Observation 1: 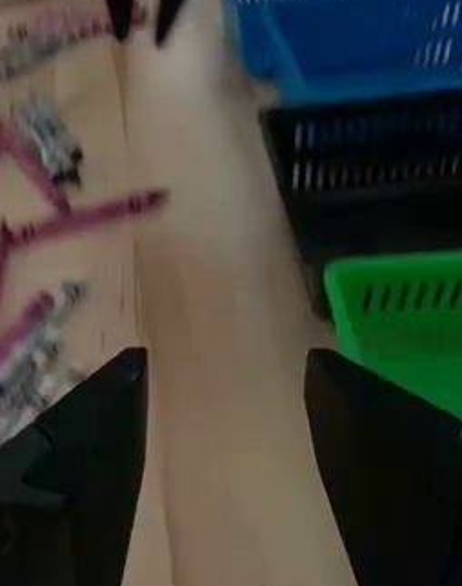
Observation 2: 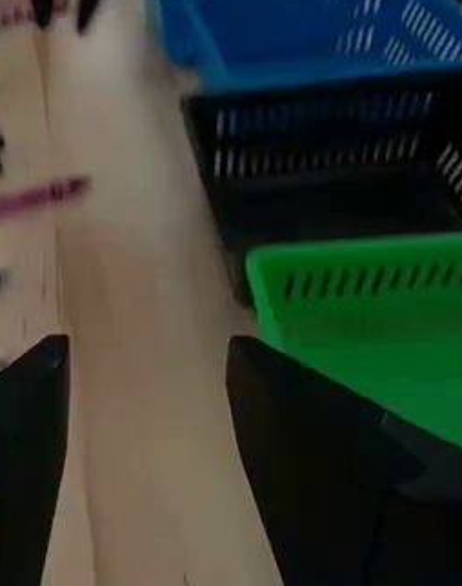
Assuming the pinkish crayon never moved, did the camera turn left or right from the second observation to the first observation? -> left
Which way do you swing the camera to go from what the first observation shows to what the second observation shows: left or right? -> right
